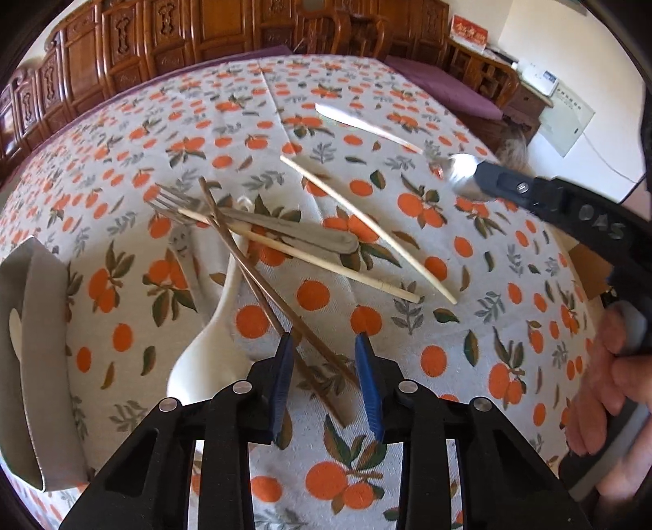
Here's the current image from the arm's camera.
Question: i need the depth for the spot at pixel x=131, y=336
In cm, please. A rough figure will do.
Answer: The camera is 13 cm from the spot at pixel x=131, y=336.

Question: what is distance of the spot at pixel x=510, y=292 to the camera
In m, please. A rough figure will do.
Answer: Somewhere near 0.18 m.

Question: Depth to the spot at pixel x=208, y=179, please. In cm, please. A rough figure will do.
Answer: That's 20 cm.

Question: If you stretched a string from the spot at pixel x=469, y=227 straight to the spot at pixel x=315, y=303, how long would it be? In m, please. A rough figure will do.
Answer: About 0.16 m apart.

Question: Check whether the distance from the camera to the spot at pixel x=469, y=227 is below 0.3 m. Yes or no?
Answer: Yes.

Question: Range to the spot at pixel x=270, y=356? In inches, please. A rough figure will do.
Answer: 6 in.

